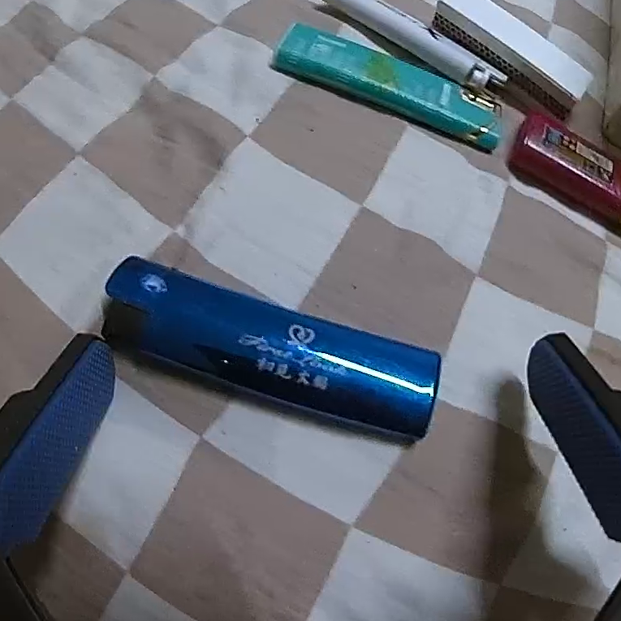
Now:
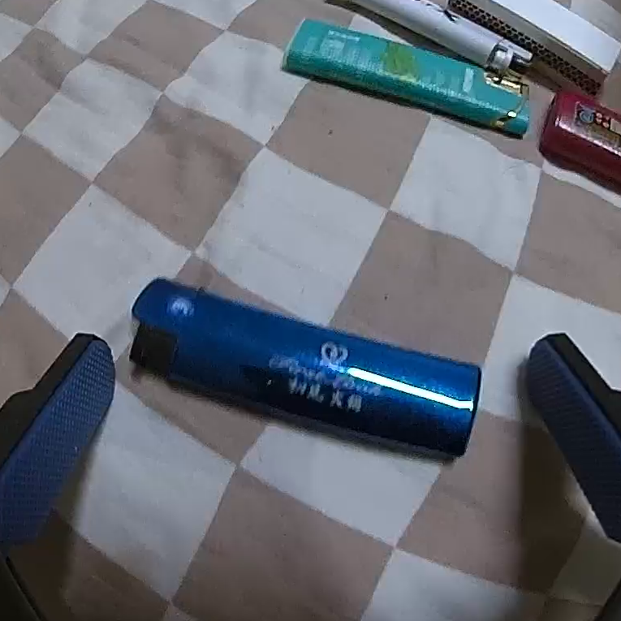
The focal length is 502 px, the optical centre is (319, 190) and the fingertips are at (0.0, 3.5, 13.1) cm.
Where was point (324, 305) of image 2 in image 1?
[295, 289]
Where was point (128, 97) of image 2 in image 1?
[120, 77]
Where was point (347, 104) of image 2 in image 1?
[329, 105]
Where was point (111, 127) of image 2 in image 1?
[101, 103]
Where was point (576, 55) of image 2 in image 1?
[549, 81]
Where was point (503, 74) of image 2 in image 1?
[479, 92]
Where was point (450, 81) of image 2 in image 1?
[428, 94]
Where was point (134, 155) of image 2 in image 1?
[121, 132]
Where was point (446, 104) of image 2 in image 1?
[422, 114]
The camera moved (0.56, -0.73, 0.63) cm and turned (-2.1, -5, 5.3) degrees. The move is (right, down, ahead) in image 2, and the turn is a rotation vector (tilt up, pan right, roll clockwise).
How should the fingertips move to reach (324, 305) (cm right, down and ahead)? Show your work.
Same point in image 1: (295, 289)
Lens distortion: small
Without the rotation = (295, 289) rotated by (2.1, 5, -5.3) degrees = (347, 270)
Disparity in y = 270 - 305 = -35 px
Pixels from centre = 270 - 190 = 80 px
Depth = (focal length · move down - pixels from centre · move ahead) / disparity = (502 · (-0.73) - 80 · 0.63) / (-35) = (-366.46 - 50.4) / (-35) = -416.86 / (-35) = 11.9 cm
Right of the camera = (x - centre x) · depth / focal length = (324 - 319) · 11.9 / 502 = 0.1 cm
Down from the camera = (y - centre y) · depth / focal length = (305 - 190) · 11.9 / 502 = 2.7 cm
Offset = (right, down, depth) - fingertips = (0.1, 2.7, 11.9) - (0.0, 3.5, 13.1) = (0.1, -0.8, -1.2) cm
Between the fingers? yes
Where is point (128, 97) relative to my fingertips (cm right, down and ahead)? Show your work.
Same point in image 1: (120, 77)
Lens distortion: too large to triangulate
Depth ≈ 14.7 cm
Right of the camera ≈ -6.0 cm
Down from the camera ≈ -2.9 cm
Offset = (right, down, depth) - fingertips = (-6.0, -2.9, 14.7) - (0.0, 3.5, 13.1) = (-6.0, -6.4, 1.6) cm
Between the fingers? no
